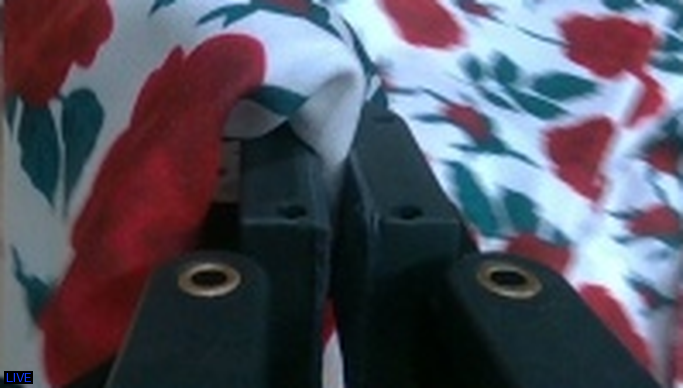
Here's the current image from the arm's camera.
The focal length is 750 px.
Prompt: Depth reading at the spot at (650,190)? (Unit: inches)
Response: 9.6 inches

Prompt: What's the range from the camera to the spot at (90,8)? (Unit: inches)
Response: 4.6 inches

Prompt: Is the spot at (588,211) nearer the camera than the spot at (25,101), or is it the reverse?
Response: the spot at (25,101)

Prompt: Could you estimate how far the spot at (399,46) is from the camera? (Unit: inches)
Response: 9.1 inches

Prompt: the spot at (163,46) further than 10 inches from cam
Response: no

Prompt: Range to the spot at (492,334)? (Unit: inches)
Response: 2.7 inches

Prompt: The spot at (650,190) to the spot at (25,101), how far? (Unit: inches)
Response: 7.4 inches

